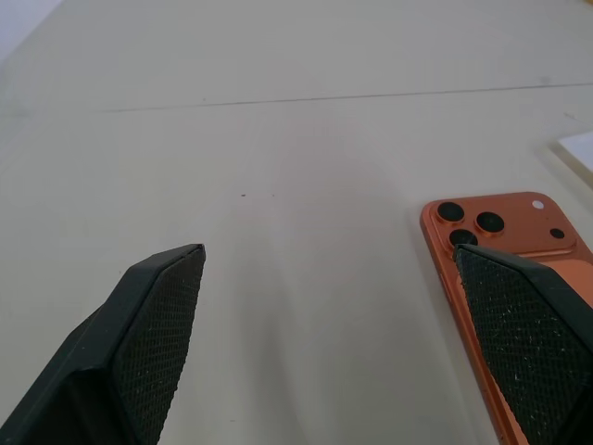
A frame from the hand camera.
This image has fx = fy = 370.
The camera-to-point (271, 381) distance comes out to 16 centimetres.
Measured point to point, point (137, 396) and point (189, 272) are 3 centimetres apart.
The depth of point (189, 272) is 9 centimetres.
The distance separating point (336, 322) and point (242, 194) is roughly 10 centimetres.
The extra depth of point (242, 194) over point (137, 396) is 17 centimetres.
